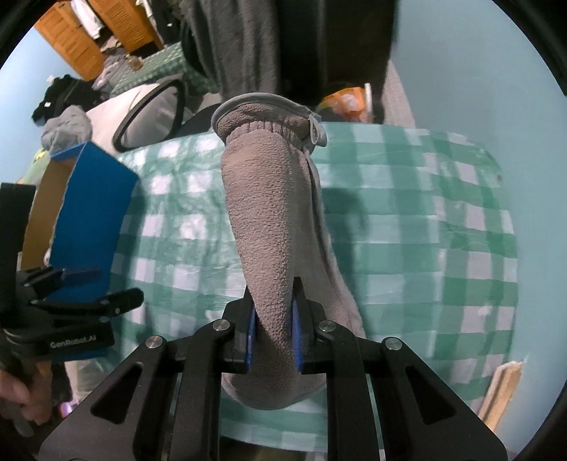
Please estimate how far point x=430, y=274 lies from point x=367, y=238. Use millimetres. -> roughly 78 mm
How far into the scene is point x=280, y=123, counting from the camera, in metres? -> roughly 0.124 m
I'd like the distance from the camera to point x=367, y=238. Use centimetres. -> roughly 19.7 cm
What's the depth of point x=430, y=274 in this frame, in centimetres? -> roughly 17.2 cm
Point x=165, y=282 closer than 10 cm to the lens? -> no
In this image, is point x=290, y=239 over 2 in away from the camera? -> yes
